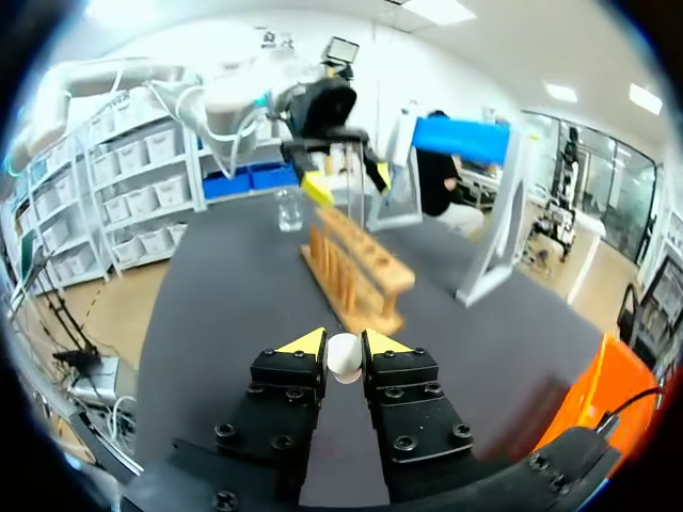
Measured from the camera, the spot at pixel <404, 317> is 11.6 inches away.
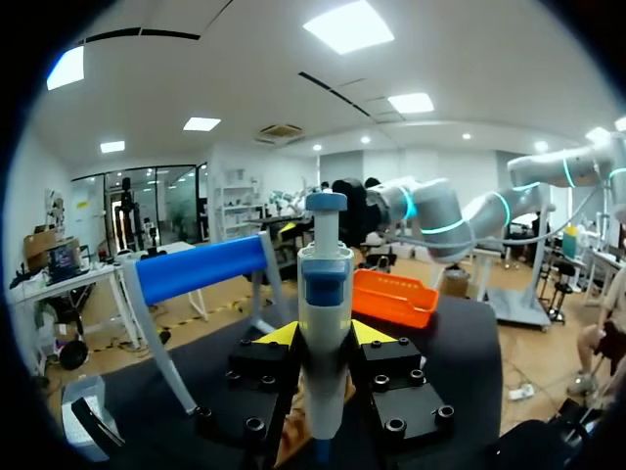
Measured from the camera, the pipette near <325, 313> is 3.4 inches away.
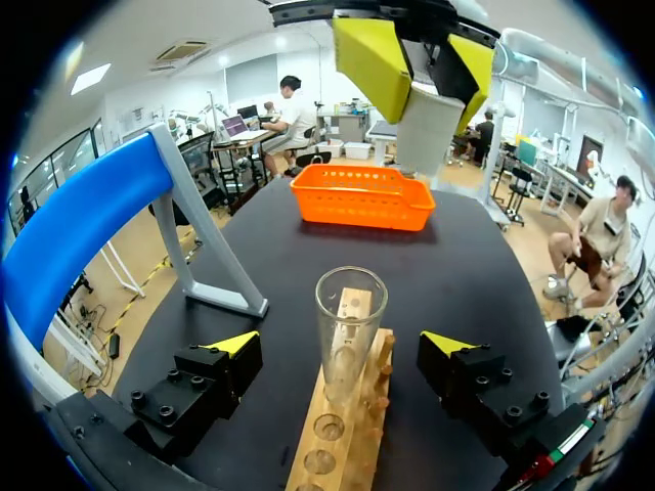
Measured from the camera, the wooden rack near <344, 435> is 6.2 inches away.
